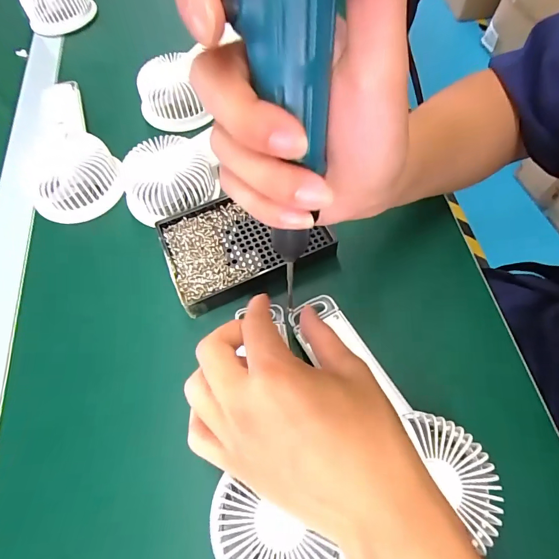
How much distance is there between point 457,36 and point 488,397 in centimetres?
201.8

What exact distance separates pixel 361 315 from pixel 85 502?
379 millimetres

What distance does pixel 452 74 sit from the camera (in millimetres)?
1795

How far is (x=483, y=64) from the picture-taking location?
1.77 m

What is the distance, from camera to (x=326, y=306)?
282mm

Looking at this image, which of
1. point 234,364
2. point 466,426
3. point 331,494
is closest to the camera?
point 331,494

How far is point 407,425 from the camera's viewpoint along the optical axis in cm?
23.0

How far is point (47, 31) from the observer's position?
48.4cm

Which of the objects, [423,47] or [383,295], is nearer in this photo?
[383,295]

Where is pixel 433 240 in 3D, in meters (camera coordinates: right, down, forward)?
(0.137, -0.034, 0.322)

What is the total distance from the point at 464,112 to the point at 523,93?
0.183 feet

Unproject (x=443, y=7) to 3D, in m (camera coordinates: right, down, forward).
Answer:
(0.740, -1.222, 1.627)

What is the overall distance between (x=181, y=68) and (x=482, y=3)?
1.87 metres

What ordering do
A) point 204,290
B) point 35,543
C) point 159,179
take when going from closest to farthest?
point 204,290
point 159,179
point 35,543

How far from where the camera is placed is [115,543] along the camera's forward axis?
38.2cm

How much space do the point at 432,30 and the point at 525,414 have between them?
199.0cm

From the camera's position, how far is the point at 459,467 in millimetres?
214

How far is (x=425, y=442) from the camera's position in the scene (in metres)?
0.22

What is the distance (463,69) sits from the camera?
178.7 cm

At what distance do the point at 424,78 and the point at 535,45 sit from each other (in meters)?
1.86

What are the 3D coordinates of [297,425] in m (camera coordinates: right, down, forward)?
(0.008, 0.065, 0.161)

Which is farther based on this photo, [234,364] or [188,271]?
[188,271]

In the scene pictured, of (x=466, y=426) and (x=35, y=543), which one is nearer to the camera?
(x=466, y=426)
